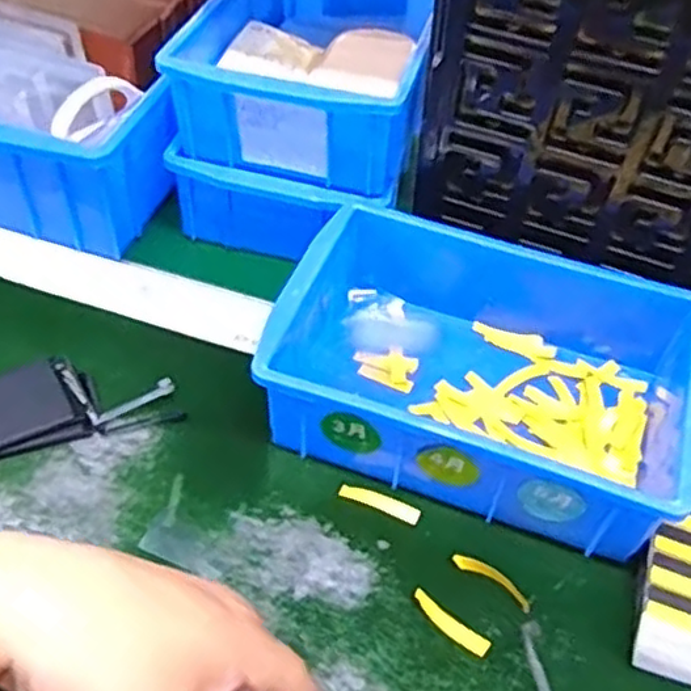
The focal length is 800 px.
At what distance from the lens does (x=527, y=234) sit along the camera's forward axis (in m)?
0.433

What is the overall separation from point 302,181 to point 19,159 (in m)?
0.153

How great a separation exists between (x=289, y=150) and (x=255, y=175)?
1.10 inches

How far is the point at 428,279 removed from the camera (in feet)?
1.493

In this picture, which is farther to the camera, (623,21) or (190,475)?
(190,475)

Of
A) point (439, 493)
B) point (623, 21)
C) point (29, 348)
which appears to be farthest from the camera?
point (29, 348)

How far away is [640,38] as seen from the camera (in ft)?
1.070

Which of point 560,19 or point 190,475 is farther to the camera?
point 190,475

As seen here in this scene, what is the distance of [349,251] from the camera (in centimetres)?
43.6

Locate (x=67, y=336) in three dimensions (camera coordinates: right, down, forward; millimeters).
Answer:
(-150, -5, 434)

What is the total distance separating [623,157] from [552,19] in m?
0.077

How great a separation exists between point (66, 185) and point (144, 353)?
11.1 cm

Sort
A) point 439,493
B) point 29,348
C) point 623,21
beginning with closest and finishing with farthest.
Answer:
point 623,21 < point 439,493 < point 29,348

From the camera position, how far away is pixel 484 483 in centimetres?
35.8

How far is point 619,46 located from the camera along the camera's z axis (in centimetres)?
33.3

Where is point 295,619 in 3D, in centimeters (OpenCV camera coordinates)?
(-2.1, 11.8, 34.4)

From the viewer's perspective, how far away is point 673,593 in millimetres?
344

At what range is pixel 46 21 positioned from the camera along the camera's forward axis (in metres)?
0.514

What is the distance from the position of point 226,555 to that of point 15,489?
0.107 metres

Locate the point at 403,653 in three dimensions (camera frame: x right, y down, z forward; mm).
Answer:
(24, 130, 337)

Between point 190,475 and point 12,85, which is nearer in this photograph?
point 190,475

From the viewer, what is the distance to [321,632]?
0.341m

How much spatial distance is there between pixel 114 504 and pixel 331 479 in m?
0.103
